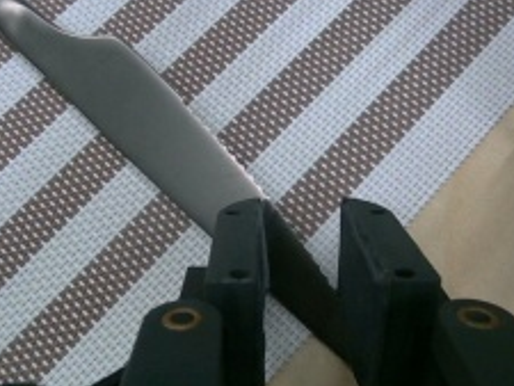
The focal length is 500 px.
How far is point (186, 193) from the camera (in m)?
0.11
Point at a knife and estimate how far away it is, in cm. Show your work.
Pixel: (113, 106)
Endpoints: (58, 88), (107, 37)
Size in pixels = sqrt((107 - 58)^2 + (88 - 37)^2) = 71 px
Real size ≈ 1.8 cm
Distance = focal length * real size / size in pixels = 500 * 1.8 / 71 = 12.7 cm
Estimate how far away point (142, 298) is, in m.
0.11
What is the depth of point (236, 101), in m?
0.12
